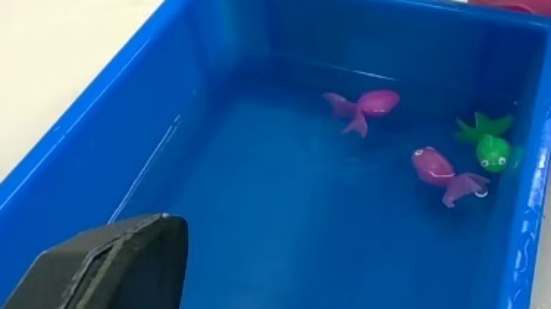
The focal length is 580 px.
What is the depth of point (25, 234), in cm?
21.3
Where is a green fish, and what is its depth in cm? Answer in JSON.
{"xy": [492, 150], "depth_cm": 27.5}
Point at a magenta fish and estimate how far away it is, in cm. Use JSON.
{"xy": [375, 103], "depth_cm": 31.1}
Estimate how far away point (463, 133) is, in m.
0.30
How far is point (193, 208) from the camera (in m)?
0.28
